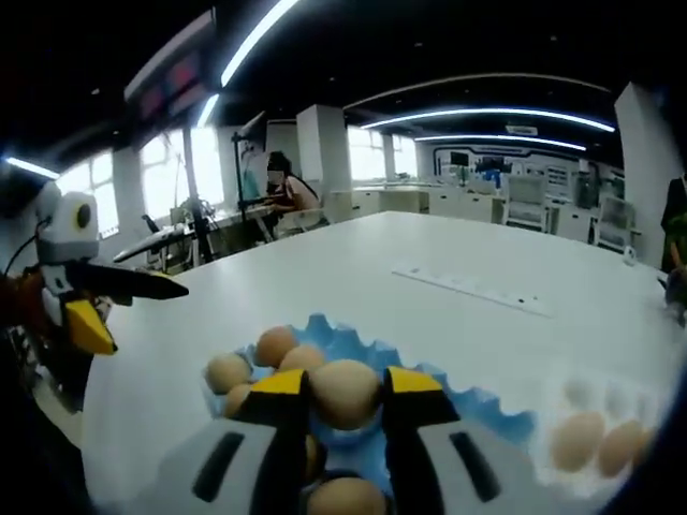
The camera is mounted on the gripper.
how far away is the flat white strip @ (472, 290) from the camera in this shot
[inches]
About 12.3 in.
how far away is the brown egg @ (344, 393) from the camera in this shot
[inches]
About 3.7 in.
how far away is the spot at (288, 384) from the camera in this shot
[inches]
About 3.4 in.
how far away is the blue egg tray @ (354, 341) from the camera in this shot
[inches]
About 8.0 in.
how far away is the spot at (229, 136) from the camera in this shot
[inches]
About 141.7 in.
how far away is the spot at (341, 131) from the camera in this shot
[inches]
About 157.6 in.
